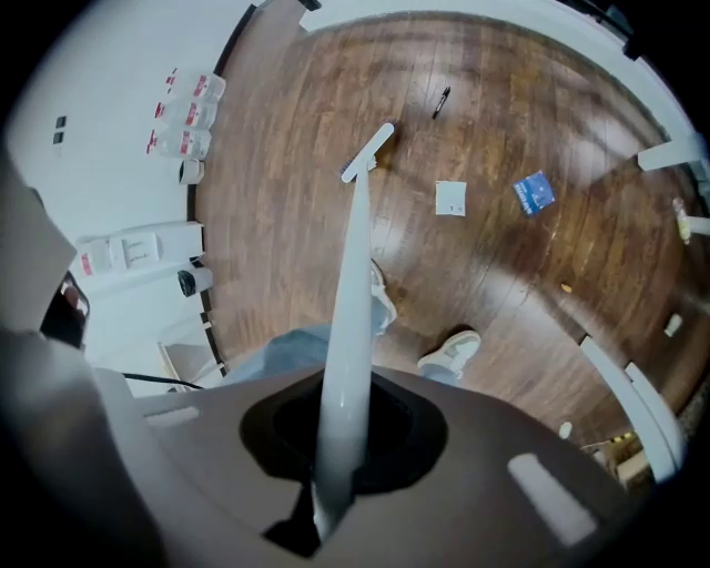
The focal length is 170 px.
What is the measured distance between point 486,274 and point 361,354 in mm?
556

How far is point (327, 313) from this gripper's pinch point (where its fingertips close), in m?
0.70

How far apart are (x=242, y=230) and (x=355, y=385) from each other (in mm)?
1170

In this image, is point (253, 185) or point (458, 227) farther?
point (253, 185)

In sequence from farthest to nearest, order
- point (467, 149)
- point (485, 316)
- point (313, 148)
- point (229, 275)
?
point (229, 275), point (313, 148), point (485, 316), point (467, 149)

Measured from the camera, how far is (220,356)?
2.16 metres

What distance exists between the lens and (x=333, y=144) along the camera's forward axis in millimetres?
544

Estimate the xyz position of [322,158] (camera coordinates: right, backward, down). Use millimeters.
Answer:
(-114, -581, -488)

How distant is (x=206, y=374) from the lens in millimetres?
1976

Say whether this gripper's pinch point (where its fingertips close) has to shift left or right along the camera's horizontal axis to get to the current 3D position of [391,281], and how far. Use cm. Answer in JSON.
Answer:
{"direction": "right", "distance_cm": 15.5}

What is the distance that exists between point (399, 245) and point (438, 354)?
1.373ft

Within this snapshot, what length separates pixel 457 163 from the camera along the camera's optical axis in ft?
1.29

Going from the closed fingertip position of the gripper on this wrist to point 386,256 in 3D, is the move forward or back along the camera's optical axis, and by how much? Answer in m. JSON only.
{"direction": "forward", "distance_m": 0.477}

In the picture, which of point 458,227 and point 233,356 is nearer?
point 458,227

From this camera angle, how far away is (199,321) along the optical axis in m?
1.72

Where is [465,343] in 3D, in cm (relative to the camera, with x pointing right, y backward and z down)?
(38.2, -47.4, 21.3)

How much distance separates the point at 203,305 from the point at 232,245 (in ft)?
3.67

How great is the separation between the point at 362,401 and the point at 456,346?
1.876 ft

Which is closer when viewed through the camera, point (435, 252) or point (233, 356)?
point (435, 252)

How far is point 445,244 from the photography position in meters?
0.48

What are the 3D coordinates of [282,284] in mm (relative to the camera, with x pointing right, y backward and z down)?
(-378, -886, 27)

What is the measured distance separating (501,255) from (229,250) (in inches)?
60.93

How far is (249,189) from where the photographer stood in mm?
822

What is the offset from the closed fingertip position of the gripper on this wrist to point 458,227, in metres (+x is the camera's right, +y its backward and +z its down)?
(0.339, -0.343, -0.212)

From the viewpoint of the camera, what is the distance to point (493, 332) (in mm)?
471

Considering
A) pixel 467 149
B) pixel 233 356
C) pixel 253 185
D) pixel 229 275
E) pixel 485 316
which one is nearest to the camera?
pixel 467 149

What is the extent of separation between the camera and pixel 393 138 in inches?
17.72
